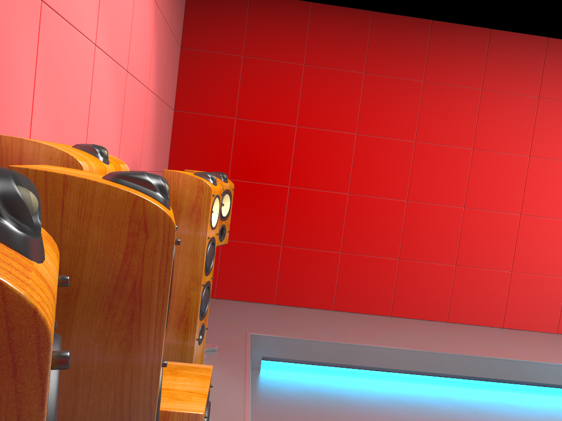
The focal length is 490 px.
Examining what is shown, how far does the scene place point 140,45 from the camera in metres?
2.62

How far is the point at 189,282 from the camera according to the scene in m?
2.17

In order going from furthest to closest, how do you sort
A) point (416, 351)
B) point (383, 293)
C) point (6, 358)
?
point (383, 293) > point (416, 351) > point (6, 358)

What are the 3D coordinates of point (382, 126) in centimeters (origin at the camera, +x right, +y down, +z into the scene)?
(84, -69, 403)

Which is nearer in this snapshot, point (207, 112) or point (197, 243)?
point (197, 243)

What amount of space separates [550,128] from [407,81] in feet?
4.26

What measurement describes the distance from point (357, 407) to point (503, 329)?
1.93 metres

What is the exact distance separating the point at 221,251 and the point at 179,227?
6.19 feet

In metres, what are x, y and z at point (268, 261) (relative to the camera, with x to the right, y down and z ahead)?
(-0.11, 0.43, 4.06)

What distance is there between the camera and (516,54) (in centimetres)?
406

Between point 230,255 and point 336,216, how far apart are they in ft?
3.07

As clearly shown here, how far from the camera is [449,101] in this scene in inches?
160

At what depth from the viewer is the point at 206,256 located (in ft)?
7.16

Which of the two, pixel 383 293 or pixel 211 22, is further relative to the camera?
pixel 383 293

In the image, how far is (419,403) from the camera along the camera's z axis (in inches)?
122

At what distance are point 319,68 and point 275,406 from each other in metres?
2.59

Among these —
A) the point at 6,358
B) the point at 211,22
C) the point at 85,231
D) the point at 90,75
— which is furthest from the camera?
the point at 211,22

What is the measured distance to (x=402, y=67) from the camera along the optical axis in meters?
4.01

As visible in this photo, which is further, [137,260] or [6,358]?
[137,260]

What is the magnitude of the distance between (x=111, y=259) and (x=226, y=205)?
2.12 metres

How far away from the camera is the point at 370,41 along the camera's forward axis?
156 inches

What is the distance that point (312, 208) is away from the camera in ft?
13.3

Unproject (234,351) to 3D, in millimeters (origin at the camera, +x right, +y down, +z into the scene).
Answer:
(-278, 847, 2916)
